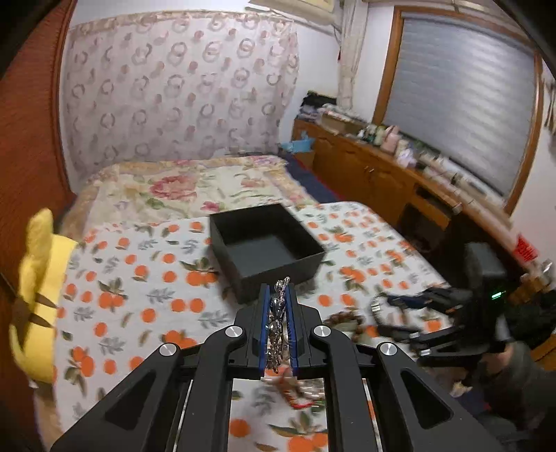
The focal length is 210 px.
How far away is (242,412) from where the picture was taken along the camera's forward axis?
15.7 cm

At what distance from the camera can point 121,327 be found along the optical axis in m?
0.19

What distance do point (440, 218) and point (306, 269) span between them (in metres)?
1.25

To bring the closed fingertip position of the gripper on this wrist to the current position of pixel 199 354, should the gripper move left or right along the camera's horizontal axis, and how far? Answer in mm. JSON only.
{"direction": "left", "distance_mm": 28}

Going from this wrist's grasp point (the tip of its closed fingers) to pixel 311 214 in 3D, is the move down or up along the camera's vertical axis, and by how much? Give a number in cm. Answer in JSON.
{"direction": "up", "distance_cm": 8.4}

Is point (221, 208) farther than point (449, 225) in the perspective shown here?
Yes

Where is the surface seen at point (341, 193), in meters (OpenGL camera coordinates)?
(0.556, 0.380, -1.785)

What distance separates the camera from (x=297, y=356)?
0.234 feet

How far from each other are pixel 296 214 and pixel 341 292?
0.677ft

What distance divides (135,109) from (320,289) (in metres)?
2.04

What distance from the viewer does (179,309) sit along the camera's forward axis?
23.6 cm

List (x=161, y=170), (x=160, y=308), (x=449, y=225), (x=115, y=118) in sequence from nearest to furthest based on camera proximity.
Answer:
1. (x=160, y=308)
2. (x=449, y=225)
3. (x=161, y=170)
4. (x=115, y=118)

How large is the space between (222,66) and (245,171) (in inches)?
47.21

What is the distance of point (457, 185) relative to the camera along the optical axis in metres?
1.16

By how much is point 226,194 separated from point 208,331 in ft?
2.90

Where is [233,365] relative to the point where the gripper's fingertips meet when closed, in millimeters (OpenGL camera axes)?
(-15, -11, 66)

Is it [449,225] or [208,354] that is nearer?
[208,354]

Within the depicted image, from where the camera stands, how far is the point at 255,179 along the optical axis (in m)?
1.21

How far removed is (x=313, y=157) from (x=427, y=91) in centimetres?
132.8

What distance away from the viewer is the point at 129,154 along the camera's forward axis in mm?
1537

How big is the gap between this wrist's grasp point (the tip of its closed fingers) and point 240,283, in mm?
109

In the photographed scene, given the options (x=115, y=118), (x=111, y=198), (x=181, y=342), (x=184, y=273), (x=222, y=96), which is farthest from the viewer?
(x=222, y=96)

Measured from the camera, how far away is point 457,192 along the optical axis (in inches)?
44.15

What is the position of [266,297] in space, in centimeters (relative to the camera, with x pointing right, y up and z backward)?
(-0.6, -3.1, -10.7)

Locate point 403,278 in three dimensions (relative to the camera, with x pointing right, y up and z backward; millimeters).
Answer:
(240, -79, -352)

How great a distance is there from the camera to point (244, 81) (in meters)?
1.63

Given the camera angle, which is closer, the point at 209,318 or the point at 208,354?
the point at 208,354
